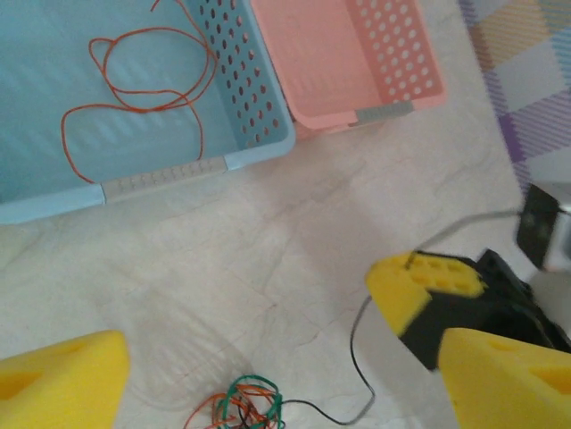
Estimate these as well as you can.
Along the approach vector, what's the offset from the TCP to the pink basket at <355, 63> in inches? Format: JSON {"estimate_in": 16}
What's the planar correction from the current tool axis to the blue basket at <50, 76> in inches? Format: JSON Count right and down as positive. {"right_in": -7, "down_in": -2}
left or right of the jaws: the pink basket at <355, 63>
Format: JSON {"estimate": "right"}
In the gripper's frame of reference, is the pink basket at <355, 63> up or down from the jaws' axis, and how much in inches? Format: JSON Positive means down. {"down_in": -2}
